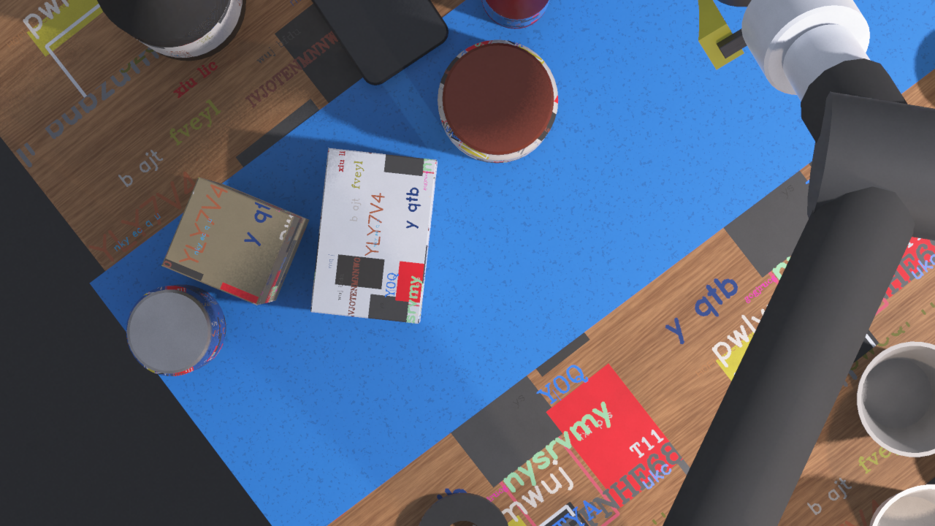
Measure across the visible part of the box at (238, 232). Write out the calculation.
True size ≈ 6.7 cm
Endpoints: (216, 288), (254, 197)
Size in pixels = √((254 − 216)² + (288 − 197)²) = 99 px
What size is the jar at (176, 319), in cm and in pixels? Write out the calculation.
True size ≈ 6.5 cm
Endpoints: (176, 285), (176, 375)
Size in pixels = 375 − 285 = 90 px
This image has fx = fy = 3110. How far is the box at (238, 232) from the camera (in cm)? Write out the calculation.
Distance from the camera = focal length × true size ÷ size in pixels = 3110 × 6.7 ÷ 99 = 210.5 cm
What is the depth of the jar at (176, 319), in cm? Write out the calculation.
Distance from the camera = focal length × true size ÷ size in pixels = 3110 × 6.5 ÷ 90 = 224.6 cm
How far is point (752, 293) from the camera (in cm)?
234.2
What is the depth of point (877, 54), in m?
2.340
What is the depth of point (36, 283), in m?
3.199
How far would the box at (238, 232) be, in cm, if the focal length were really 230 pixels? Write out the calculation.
Distance from the camera = focal length × true size ÷ size in pixels = 230 × 6.7 ÷ 99 = 15.6 cm
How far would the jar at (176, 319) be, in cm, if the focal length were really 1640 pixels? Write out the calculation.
Distance from the camera = focal length × true size ÷ size in pixels = 1640 × 6.5 ÷ 90 = 118.4 cm
